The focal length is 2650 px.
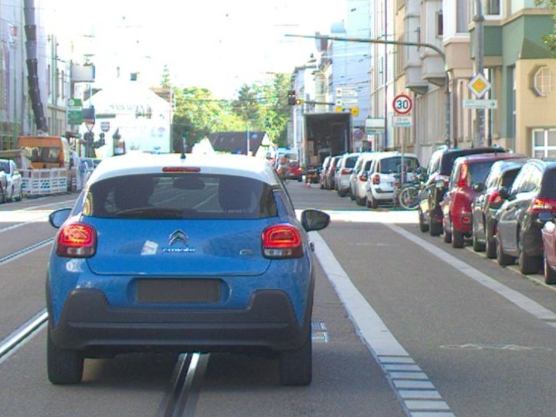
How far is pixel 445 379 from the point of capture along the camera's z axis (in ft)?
58.2

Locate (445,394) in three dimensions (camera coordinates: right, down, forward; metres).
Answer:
(1.06, 1.16, 16.73)

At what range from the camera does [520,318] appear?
25.2 meters

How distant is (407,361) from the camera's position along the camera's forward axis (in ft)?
63.0

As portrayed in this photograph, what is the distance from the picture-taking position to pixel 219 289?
15.9 meters

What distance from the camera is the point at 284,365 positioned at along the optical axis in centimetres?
1629

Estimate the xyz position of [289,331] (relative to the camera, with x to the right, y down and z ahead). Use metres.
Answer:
(0.07, 0.73, 15.88)

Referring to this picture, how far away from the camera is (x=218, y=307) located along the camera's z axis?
15877 millimetres

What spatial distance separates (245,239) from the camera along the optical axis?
16001 millimetres

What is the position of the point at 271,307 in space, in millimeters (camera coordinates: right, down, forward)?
(-37, 592, 15904)

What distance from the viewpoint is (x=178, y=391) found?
655 inches

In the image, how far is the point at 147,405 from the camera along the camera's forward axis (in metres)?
15.7
